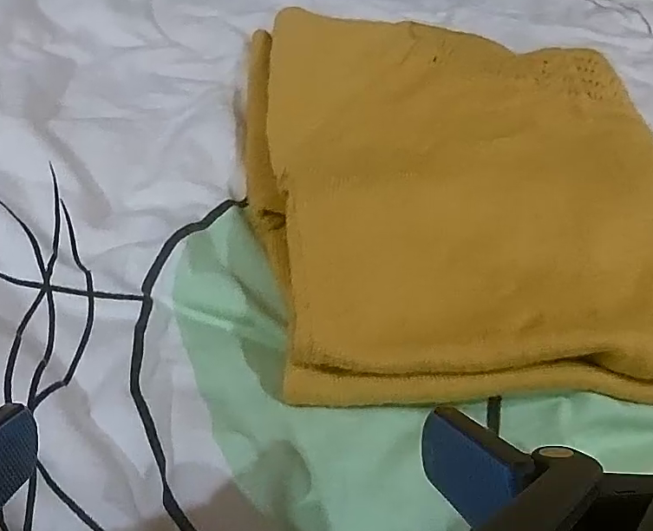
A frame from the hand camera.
Between the point at x=102, y=480 and the point at x=210, y=5, the lens is nearest to the point at x=102, y=480.
Of the point at x=362, y=31 and the point at x=610, y=148, the camera is farther from the point at x=362, y=31.
The range from the camera to the point at x=137, y=413 is 190 millimeters.
Going straight from the point at x=63, y=69 to the point at x=137, y=413 covers 218 millimeters.
From the viewpoint of this photo, the point at x=63, y=69 is 321 millimeters away.
Along the camera's viewing axis, the point at x=101, y=107 is 305 millimeters out.
In the real scene, the point at x=610, y=148 and the point at x=101, y=107 are separated by 251 millimeters, point to point.
